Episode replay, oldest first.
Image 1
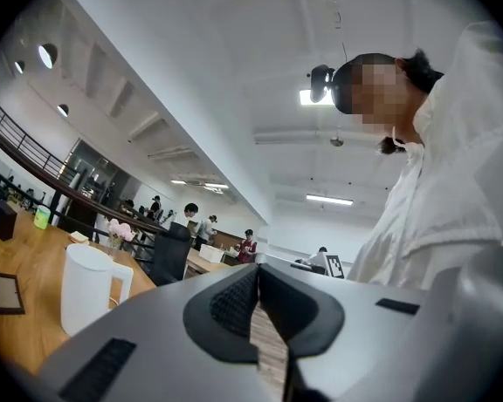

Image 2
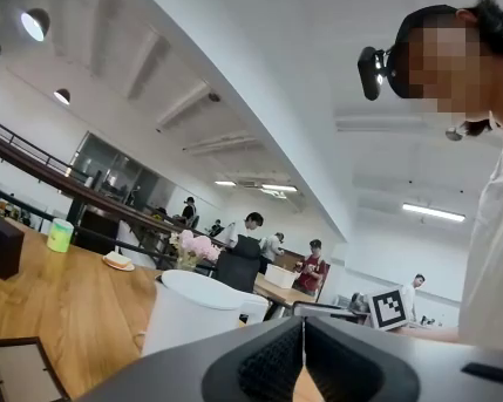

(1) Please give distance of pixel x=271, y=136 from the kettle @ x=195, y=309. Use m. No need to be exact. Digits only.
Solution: 1.8
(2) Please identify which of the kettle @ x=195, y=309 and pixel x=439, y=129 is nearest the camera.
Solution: kettle @ x=195, y=309
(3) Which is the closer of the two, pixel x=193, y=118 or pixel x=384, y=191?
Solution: pixel x=384, y=191
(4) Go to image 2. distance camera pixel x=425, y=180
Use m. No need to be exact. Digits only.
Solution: 2.4
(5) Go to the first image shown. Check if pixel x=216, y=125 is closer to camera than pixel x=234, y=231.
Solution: yes
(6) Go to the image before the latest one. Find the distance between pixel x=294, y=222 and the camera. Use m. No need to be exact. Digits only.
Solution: 4.4
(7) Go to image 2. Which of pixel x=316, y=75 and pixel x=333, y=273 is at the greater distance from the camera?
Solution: pixel x=333, y=273
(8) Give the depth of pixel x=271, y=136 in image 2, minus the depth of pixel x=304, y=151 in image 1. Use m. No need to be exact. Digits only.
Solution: -1.0
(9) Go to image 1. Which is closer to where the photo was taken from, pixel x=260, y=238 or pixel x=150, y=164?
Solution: pixel x=260, y=238
